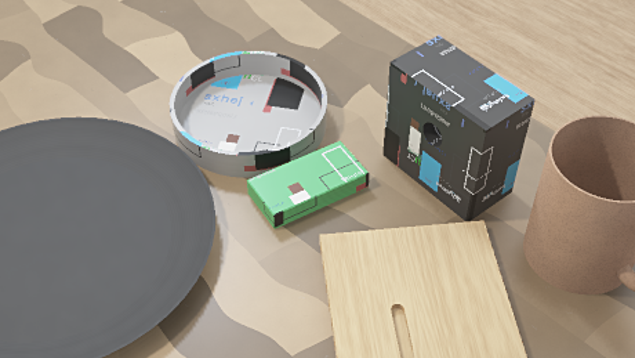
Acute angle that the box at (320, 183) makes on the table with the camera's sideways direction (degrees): 31°
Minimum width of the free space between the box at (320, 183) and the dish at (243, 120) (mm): 7 mm
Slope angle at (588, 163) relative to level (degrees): 90°
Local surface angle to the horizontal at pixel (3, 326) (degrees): 0°
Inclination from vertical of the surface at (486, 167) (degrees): 0°
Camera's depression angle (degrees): 46°
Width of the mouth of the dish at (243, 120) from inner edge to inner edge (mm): 112 mm
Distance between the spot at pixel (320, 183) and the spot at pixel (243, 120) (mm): 100 mm
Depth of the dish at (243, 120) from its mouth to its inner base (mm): 21 mm
